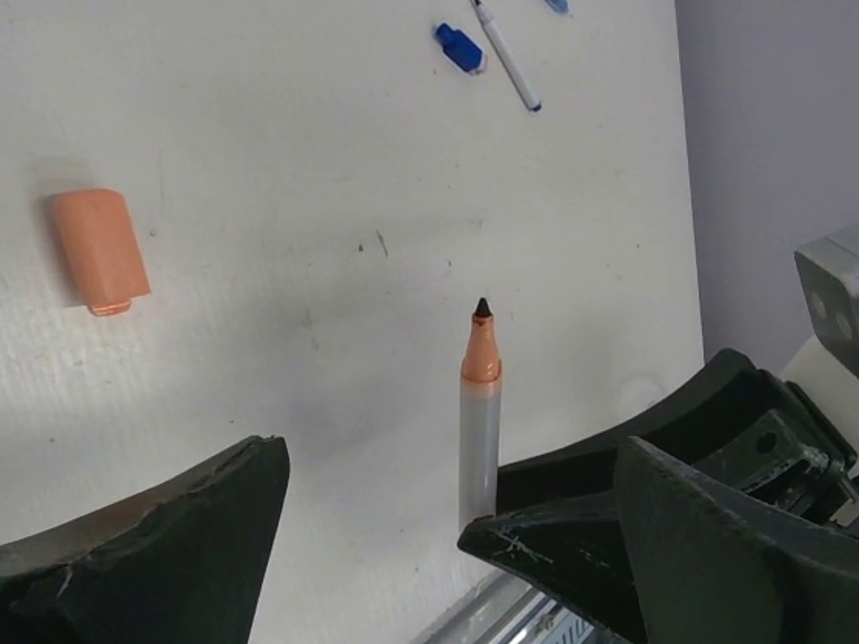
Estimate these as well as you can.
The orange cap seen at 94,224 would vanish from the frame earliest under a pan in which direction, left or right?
right
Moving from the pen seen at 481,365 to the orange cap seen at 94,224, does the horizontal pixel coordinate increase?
no
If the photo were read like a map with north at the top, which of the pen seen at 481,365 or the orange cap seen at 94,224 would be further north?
the orange cap
